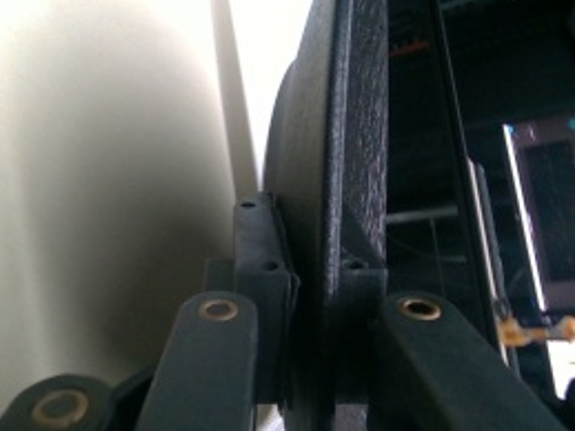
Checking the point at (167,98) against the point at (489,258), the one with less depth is the point at (167,98).
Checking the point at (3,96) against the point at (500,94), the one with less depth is the point at (3,96).
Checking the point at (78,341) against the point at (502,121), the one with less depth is the point at (78,341).
